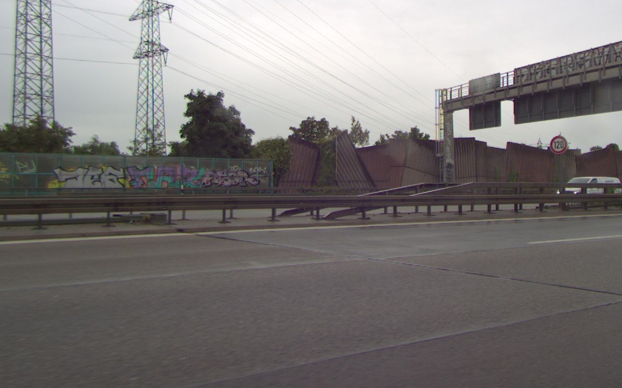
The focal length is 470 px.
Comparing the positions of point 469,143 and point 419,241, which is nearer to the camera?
point 419,241

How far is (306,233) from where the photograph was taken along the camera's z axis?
10.3m

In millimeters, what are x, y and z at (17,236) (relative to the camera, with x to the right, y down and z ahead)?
(-5606, 766, 9595)

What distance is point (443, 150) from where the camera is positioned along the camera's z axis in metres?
40.5

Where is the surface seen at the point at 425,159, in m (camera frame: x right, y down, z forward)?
(10.17, -2.96, 41.06)

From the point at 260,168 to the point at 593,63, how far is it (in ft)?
74.3

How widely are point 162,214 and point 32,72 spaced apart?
44751mm

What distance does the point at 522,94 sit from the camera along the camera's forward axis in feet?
111

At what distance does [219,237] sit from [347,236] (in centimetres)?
259

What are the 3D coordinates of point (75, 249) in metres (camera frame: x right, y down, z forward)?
(-3.90, 0.88, 8.24)

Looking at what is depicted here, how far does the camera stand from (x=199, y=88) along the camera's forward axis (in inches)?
1452

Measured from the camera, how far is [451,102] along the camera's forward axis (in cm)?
3935

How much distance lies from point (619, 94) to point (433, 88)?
15.7 metres

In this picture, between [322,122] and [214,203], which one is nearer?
[214,203]

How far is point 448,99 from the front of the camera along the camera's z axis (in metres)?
39.6

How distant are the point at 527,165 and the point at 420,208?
113 feet

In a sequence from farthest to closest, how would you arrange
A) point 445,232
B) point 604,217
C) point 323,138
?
1. point 323,138
2. point 604,217
3. point 445,232

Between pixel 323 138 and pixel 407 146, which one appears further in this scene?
pixel 407 146

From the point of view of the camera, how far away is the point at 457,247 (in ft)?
28.8

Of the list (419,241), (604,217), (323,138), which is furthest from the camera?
(323,138)

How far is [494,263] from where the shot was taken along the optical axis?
708cm

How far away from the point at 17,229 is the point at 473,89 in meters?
34.0

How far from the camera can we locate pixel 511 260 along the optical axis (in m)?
7.44
